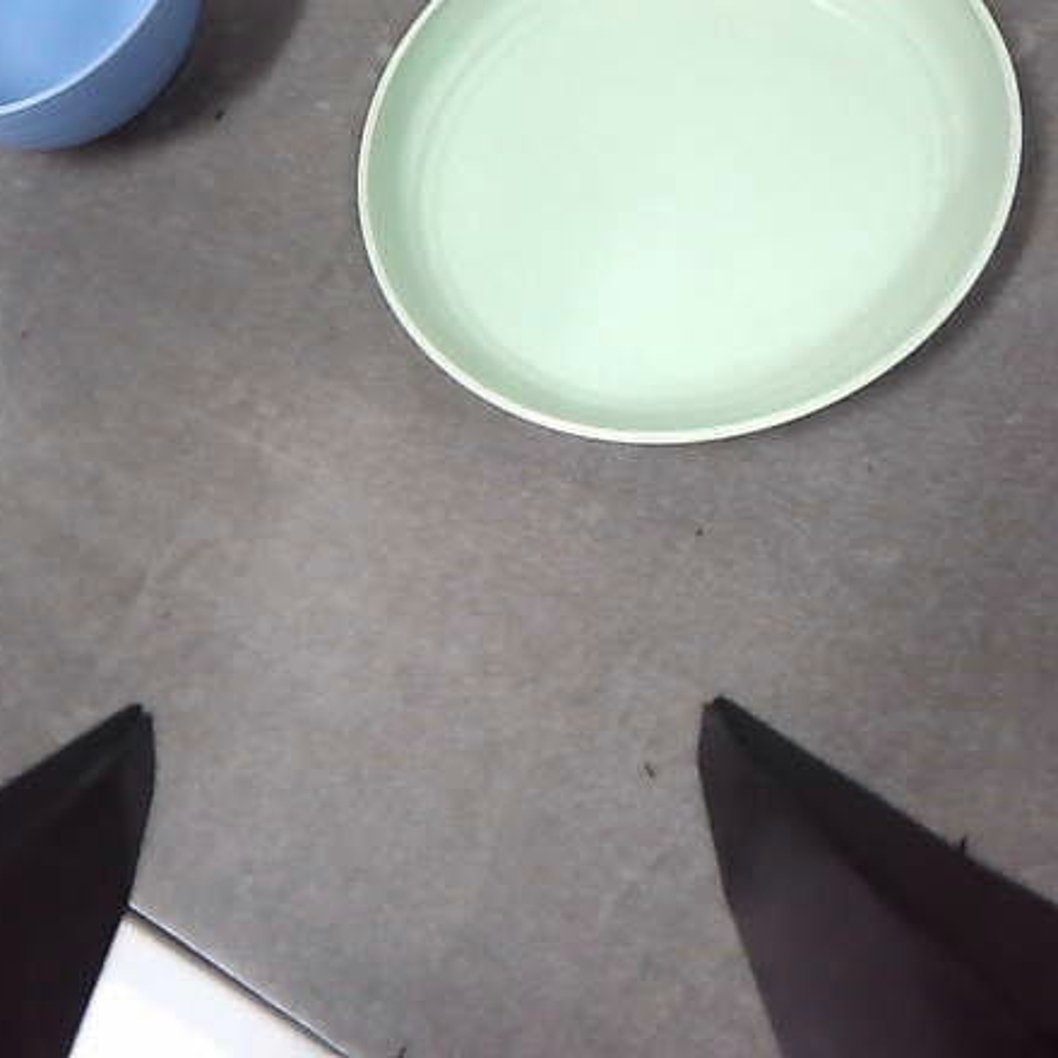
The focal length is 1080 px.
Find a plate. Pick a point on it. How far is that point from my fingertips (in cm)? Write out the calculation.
Where the fingertips would meet: pixel (434, 737), depth ≈ 12.3 cm
Plate: pixel (691, 155), depth ≈ 36.1 cm
Forward = object depth - fingertip depth = 36.1 - 12.3 = 23.8 cm
Right of the fingertips ≈ 8.7 cm
Down from the fingertips ≈ -13.7 cm
Total distance = √(forward² + right² + down²) = √(23.8² + 8.7² + (-13.7)²) = 28.8 cm
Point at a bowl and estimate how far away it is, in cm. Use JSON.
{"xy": [22, 10], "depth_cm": 44.1}
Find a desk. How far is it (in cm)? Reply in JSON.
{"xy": [361, 578], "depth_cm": 34.7}
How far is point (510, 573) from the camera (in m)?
0.337
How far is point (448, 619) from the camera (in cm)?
33.7
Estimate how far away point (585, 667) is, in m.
0.323
